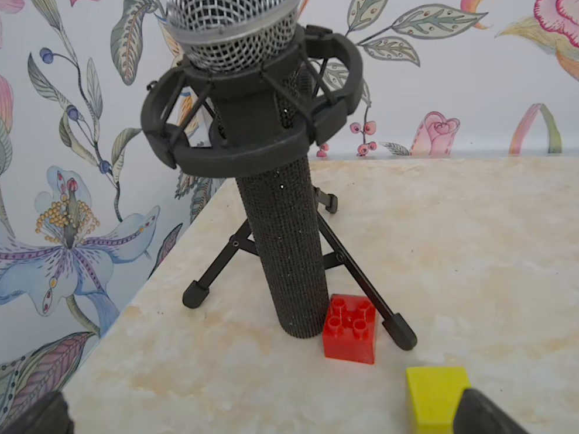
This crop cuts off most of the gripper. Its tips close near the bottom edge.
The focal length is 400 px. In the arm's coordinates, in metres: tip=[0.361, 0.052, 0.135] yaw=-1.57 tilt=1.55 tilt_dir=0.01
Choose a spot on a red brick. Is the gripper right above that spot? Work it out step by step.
Red brick: pixel (350, 329)
Where the gripper would land: below the image
Offset right in the image ≈ 0.036 m
Offset up in the image ≈ 0.124 m
Image right, in the arm's axes = (cos(yaw), sin(yaw)) = (cos(-1.57), sin(-1.57)) = (0.001, -1.000)
Image up, in the arm's axes = (-sin(yaw), cos(yaw)) = (1.000, 0.001)
Move = offset right × image right + offset up × image up = 0.036 × (0.001, -1.000) + 0.124 × (1.000, 0.001) = (0.124, -0.036) m
Goal = tip + move = (0.361, 0.052) + (0.124, -0.036) = (0.485, 0.016) m
Length of the move = √(0.124² + (-0.036)²) = 0.129 m
Lined up (within 0.02 m)? 0.129 ≥ 0.02, so no
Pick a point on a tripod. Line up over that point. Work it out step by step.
Tripod: pixel (354, 267)
Where the gripper would land: below the image
Offset right in the image ≈ 0.045 m
Offset up in the image ≈ 0.148 m
Image right, in the arm's axes = (cos(yaw), sin(yaw)) = (cos(-1.57), sin(-1.57)) = (0.001, -1.000)
Image up, in the arm's axes = (-sin(yaw), cos(yaw)) = (1.000, 0.001)
Move = offset right × image right + offset up × image up = 0.045 × (0.001, -1.000) + 0.148 × (1.000, 0.001) = (0.148, -0.045) m
Goal = tip + move = (0.361, 0.052) + (0.148, -0.045) = (0.509, 0.007) m
Length of the move = √(0.148² + (-0.045)²) = 0.155 m
Lined up before the move (within 0.02 m)? 0.155 ≥ 0.02, so no
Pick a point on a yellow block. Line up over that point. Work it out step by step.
Yellow block: pixel (434, 395)
Where the gripper would land: below the image
Offset right in the image ≈ 0.068 m
Offset up in the image ≈ 0.068 m
Image right, in the arm's axes = (cos(yaw), sin(yaw)) = (cos(-1.57), sin(-1.57)) = (0.001, -1.000)
Image up, in the arm's axes = (-sin(yaw), cos(yaw)) = (1.000, 0.001)
Move = offset right × image right + offset up × image up = 0.068 × (0.001, -1.000) + 0.068 × (1.000, 0.001) = (0.068, -0.068) m
Goal = tip + move = (0.361, 0.052) + (0.068, -0.068) = (0.429, -0.016) m
Length of the move = √(0.068² + (-0.068)²) = 0.096 m
Lined up before the move (within 0.02 m)? 0.096 ≥ 0.02, so no
